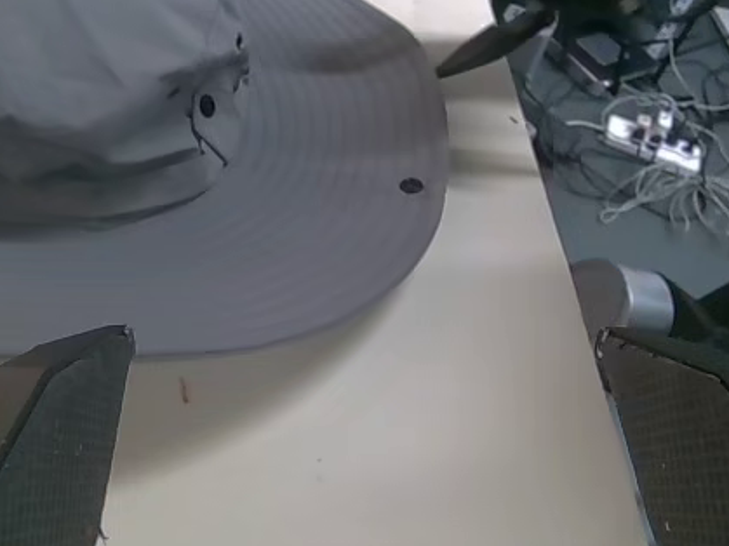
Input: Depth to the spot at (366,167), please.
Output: Approx. 26.9 cm.
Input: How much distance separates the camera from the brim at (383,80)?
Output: Approx. 30.6 cm.
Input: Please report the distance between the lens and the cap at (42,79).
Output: Approx. 18.0 cm.
